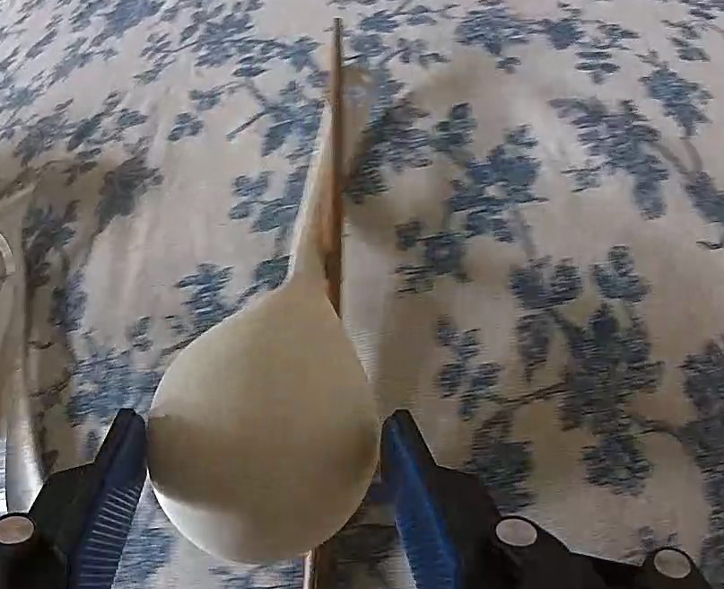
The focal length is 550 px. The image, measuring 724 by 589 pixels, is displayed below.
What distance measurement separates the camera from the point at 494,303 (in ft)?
0.51

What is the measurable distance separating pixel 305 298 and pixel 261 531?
0.168 ft

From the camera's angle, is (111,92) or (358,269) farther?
(111,92)

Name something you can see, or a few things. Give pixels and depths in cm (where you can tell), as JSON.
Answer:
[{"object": "white spoon", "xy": [266, 446], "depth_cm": 10.0}, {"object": "brown chopstick", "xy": [335, 186]}]

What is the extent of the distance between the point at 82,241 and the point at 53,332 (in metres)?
0.04

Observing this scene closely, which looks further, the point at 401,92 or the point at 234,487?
the point at 401,92

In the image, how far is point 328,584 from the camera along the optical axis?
0.12m

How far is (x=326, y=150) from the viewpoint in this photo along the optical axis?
0.18m

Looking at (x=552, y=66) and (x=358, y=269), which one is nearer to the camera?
(x=358, y=269)

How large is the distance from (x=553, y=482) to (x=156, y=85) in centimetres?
24.3

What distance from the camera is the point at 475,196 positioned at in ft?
0.58

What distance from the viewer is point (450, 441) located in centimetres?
13.7

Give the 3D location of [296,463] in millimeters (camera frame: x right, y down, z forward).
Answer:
(-12, 32, 102)

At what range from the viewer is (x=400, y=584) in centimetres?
11.9

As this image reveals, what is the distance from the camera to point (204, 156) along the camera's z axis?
0.690ft

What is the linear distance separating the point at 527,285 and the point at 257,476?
9.6 cm

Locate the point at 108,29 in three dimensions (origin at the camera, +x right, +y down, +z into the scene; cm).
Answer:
(-15.8, -17.3, 30.0)

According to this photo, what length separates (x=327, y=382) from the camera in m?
0.11
